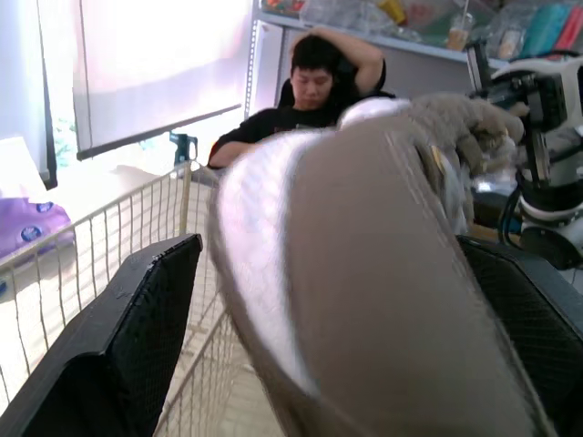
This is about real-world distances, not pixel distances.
Operator: How far off is the point at x=26, y=195 from the point at x=476, y=253?
Robot: 55.8 cm
Operator: How far off is the point at x=35, y=124 from the point at x=557, y=379?
Robot: 109.1 cm
Operator: How far off is the point at x=106, y=180 from the point at x=525, y=235?
Robot: 72.6 cm
